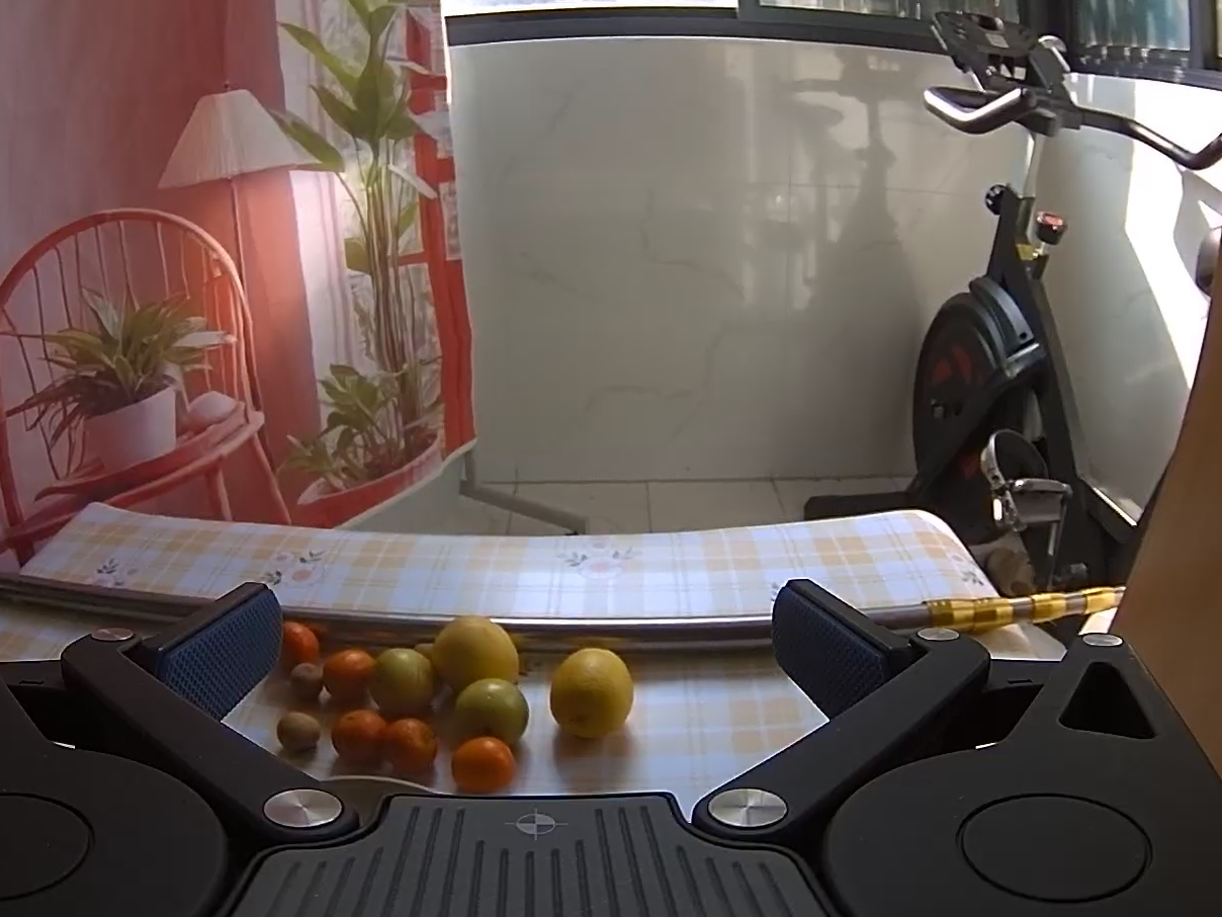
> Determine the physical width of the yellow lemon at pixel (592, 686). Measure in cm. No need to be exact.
Approximately 5 centimeters
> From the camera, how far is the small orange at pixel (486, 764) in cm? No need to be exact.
Approximately 41 centimeters
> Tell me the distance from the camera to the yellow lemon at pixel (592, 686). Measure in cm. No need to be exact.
Approximately 45 centimeters
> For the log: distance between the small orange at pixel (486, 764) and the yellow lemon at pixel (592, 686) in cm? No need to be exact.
Approximately 8 centimeters
